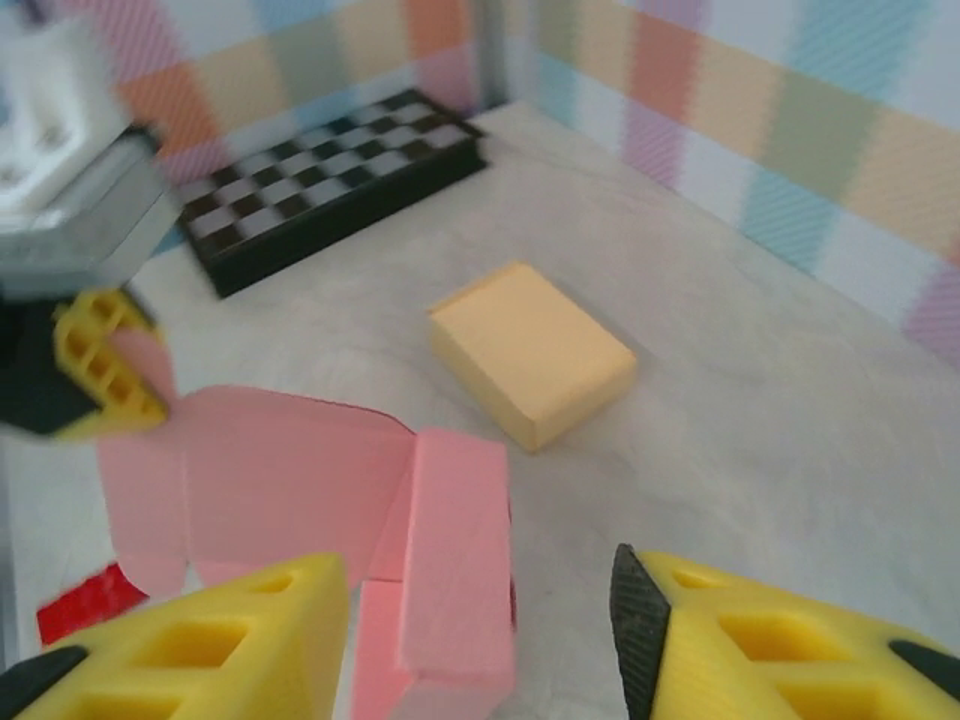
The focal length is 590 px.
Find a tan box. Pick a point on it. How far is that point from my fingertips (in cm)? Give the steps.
Where the fingertips would meet: pixel (482, 584), depth: about 9.3 cm
Tan box: pixel (542, 366), depth: about 46.2 cm
Ahead = object depth - fingertip depth = 46.2 - 9.3 = 36.9 cm
Right of the fingertips: about 5.3 cm
Down from the fingertips: about -3.1 cm
Straight-line distance = sqrt(ahead^2 + right^2 + down^2) = sqrt(36.9^2 + 5.3^2 + (-3.1)^2) = 37.4 cm
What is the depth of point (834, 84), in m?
0.45
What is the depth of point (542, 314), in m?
0.50
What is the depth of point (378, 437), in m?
0.26
